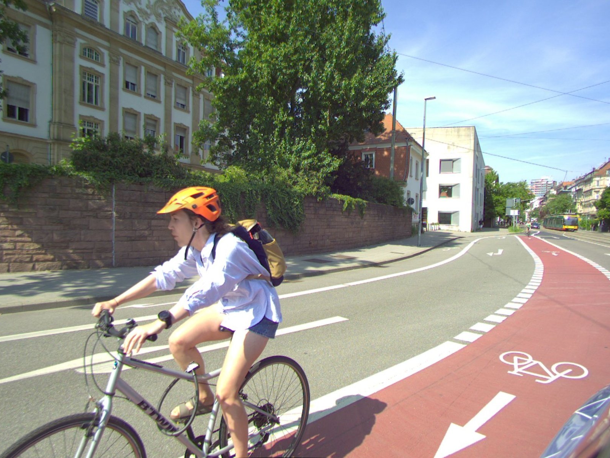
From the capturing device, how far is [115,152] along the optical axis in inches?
423

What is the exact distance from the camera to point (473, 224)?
51390 mm

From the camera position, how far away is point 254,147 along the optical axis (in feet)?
63.5

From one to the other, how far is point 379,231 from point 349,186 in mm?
3421

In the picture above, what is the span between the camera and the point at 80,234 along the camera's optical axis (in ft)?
31.3

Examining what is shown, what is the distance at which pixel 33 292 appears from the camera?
700 centimetres

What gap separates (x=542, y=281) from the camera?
1043 centimetres

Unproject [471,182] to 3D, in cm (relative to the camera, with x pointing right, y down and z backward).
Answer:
(2192, -593, -5136)

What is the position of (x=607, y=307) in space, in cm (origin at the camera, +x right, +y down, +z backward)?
(556, 138, -732)

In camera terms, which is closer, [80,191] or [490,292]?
[490,292]

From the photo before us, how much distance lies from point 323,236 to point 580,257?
11.3m

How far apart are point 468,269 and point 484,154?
206 ft

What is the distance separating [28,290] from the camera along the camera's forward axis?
7.16 m

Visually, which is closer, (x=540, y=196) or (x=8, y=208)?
(x=8, y=208)

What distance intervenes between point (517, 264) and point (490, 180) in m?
72.4

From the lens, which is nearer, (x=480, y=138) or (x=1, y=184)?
(x=1, y=184)

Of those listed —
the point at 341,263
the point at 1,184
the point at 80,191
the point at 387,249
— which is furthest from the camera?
the point at 387,249

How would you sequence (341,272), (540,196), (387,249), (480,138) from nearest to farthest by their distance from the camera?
(341,272), (387,249), (480,138), (540,196)

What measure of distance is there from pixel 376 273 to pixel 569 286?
475cm

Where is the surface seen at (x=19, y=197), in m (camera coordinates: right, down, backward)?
(-6.91, -0.74, -8.77)

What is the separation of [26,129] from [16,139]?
1.08 metres

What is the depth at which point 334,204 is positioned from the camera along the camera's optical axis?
17291 millimetres

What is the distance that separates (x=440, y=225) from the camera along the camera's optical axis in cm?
5226
